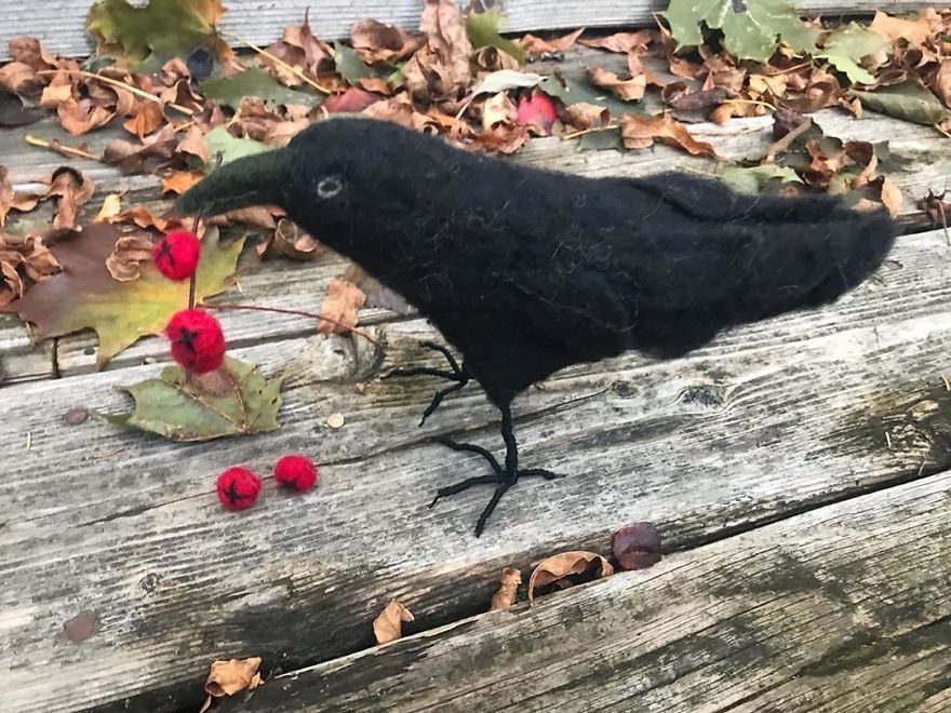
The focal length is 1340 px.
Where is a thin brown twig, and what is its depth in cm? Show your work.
Location: (292, 311)
Edge pixels: (201, 303), (376, 341)
Size in the image = √((376 - 201)² + (341 - 303)²) = 179 px
Actual size ≈ 7.3 cm
Depth = focal length × actual size / size in the image = 1340 × 7.3 / 179 = 54.6 cm
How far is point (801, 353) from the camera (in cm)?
58.1
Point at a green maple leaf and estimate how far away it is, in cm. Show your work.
Location: (203, 404)
Edge pixels: (97, 413), (281, 400)
Size in the image = √((281 - 97)² + (413 - 400)²) = 184 px
Actual size ≈ 7.2 cm
Depth = focal length × actual size / size in the image = 1340 × 7.2 / 184 = 52.4 cm
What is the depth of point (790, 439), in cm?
54.5
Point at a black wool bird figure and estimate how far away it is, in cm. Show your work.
Location: (551, 252)
Edge pixels: (178, 209), (865, 279)
Size in the image = √((865 - 178)² + (279 - 209)²) = 691 px
Actual size ≈ 23.6 cm
Depth = focal length × actual size / size in the image = 1340 × 23.6 / 691 = 45.8 cm
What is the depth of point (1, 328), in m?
0.552
